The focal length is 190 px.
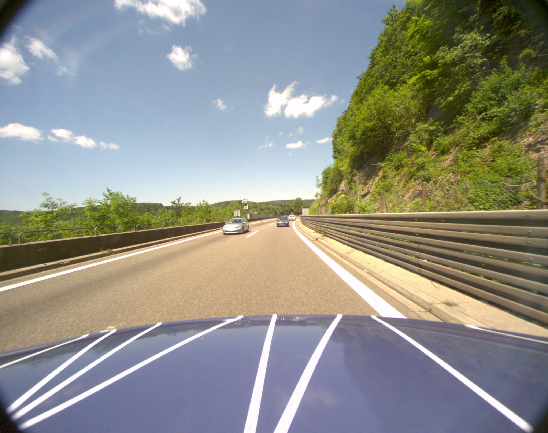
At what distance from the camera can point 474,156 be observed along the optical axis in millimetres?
7652

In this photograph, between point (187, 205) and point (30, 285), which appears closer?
point (30, 285)

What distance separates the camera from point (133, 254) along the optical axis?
9.28 meters

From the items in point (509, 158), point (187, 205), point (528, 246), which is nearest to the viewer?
point (528, 246)

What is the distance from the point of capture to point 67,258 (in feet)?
23.8

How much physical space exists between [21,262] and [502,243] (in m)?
11.4

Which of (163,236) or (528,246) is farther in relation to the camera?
(163,236)

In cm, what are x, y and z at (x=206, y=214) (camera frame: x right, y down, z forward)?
(-1274, -82, 3571)

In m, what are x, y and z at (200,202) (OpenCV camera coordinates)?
(-14.10, -3.04, 36.33)

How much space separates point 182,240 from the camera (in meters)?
14.1

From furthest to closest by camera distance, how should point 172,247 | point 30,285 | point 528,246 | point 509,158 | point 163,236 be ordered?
1. point 163,236
2. point 172,247
3. point 509,158
4. point 30,285
5. point 528,246

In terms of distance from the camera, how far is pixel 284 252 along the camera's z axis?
8.58m

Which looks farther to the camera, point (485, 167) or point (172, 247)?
point (172, 247)

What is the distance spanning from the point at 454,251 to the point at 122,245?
41.6ft

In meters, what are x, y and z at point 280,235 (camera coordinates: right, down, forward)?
(0.41, 1.39, 16.04)

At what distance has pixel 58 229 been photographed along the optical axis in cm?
1321

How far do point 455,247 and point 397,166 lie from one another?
1412 cm

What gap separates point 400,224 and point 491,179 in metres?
4.25

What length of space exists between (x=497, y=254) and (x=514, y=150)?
212 inches

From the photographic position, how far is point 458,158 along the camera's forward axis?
896 centimetres

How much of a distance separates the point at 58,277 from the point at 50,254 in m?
1.64

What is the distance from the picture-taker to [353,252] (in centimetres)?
774

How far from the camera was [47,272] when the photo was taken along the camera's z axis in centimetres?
607
